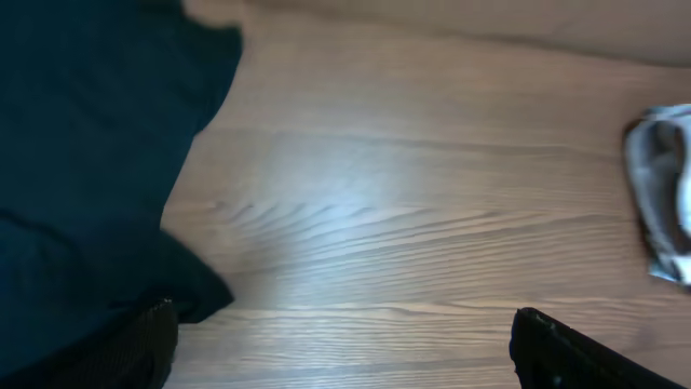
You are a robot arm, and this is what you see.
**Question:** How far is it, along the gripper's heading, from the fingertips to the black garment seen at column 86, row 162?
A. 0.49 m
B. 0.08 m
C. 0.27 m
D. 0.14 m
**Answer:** C

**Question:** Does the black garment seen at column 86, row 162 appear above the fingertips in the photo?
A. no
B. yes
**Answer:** B

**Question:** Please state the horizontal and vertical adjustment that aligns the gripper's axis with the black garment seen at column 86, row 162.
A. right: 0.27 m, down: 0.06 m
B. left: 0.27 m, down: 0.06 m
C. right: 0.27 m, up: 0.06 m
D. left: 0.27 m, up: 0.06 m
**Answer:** B

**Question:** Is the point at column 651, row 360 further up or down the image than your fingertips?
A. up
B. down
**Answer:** B

